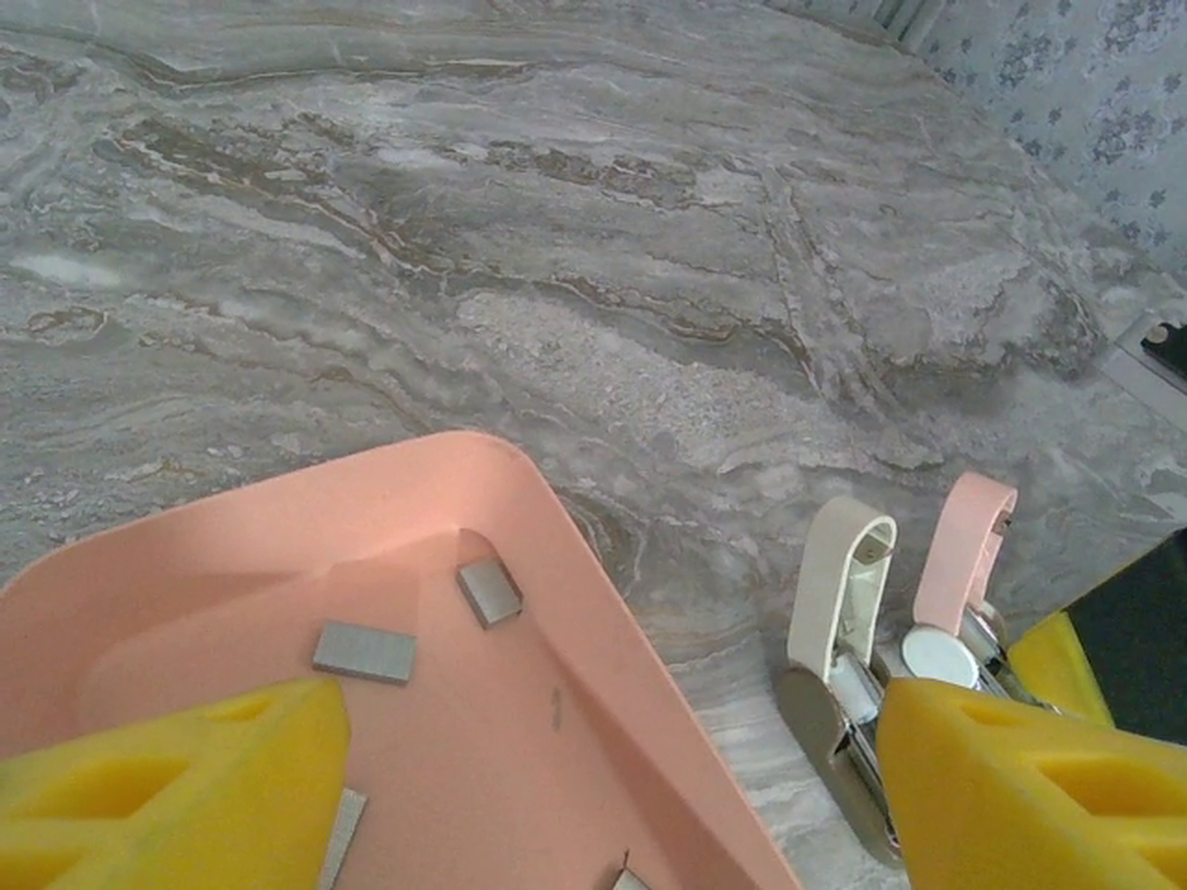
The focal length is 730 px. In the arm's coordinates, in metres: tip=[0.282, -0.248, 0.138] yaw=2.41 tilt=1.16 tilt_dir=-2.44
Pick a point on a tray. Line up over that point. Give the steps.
Tray: at (542, 759)
Going straight down, the gripper lands at: (467, 878)
Gap right in the picture ≈ 0.018 m
Gap up in the picture ≈ 0.031 m
Picture right, in the arm's axes = (cos(yaw), sin(yaw)) = (cos(2.41), sin(2.41)) = (-0.744, 0.668)
Picture up, in the arm's axes = (-sin(yaw), cos(yaw)) = (-0.668, -0.744)
Move = gap right * picture right + gap up * picture up = 0.018 * (-0.744, 0.668) + 0.031 * (-0.668, -0.744) = (-0.034, -0.011) m
Target = tip + move = (0.282, -0.248) + (-0.034, -0.011) = (0.248, -0.259) m
Length of the move = sqrt((-0.034)^2 + (-0.011)^2) = 0.036 m
Already lined up (within 0.02 m)? 0.036 >= 0.02, so no
